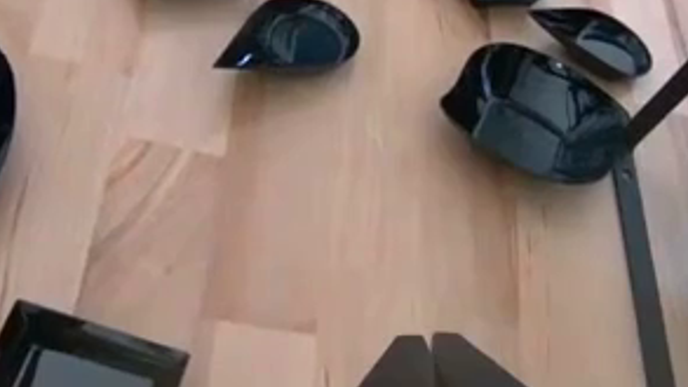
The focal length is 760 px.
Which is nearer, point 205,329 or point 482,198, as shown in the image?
point 205,329

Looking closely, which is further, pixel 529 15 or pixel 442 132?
pixel 529 15

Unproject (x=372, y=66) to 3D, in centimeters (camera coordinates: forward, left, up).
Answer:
(40.1, -1.5, 6.5)

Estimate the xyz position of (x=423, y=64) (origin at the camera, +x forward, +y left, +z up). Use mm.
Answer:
(413, -43, 69)

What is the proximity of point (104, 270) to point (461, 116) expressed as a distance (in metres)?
0.179

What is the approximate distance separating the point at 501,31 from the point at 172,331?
10.57 inches

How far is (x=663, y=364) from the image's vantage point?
1.146ft

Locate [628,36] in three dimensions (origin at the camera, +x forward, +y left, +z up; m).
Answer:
(0.470, -0.175, 0.096)

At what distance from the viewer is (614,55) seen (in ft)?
1.497

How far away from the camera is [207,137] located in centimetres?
34.4

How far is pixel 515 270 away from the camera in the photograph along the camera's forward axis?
354 millimetres

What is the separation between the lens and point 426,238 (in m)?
0.349

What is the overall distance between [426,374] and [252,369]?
21.1 centimetres

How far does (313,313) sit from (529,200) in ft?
0.442

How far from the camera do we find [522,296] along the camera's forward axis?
0.347 m

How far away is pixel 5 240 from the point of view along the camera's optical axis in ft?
0.950

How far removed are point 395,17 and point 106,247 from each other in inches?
8.38

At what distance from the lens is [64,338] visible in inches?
10.45

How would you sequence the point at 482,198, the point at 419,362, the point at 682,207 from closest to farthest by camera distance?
the point at 419,362
the point at 482,198
the point at 682,207

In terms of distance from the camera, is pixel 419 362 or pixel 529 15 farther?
pixel 529 15

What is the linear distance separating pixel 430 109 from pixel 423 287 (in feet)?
0.347

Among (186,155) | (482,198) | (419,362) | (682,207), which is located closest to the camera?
(419,362)

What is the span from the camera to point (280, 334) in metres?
0.301
